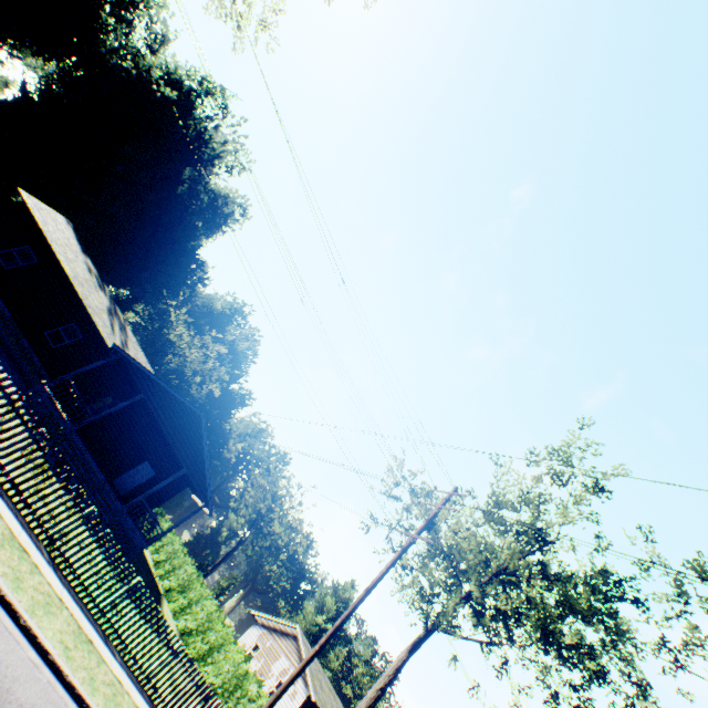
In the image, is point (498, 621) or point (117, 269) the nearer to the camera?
point (498, 621)

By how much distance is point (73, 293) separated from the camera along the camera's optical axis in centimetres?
2219

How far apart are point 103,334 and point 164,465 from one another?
31.4ft

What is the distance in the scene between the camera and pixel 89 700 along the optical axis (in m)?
6.65

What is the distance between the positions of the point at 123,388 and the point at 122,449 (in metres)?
3.96

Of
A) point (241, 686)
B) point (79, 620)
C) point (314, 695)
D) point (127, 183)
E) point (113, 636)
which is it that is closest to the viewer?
point (79, 620)

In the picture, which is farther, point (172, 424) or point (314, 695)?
point (314, 695)

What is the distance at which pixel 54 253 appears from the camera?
68.3 ft

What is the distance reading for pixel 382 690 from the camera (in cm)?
1708

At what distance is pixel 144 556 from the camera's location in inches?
1045

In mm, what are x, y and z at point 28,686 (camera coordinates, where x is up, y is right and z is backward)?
(-5121, -5019, -5453)

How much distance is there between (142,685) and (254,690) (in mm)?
9031

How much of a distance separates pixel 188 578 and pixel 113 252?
42.7 meters

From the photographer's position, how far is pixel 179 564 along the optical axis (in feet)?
91.5

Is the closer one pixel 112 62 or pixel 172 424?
pixel 172 424

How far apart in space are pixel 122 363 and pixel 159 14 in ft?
196

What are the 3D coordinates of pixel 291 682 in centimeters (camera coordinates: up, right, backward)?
(-957, -182, -1033)

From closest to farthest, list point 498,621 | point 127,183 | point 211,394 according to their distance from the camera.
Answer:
1. point 498,621
2. point 127,183
3. point 211,394

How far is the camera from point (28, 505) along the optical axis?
29.2ft

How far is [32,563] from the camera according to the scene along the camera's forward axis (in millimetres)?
7680

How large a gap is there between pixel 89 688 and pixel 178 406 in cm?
1517

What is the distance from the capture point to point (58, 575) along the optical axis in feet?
28.4

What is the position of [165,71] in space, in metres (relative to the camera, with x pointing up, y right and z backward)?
(39.35, -26.26, -49.28)
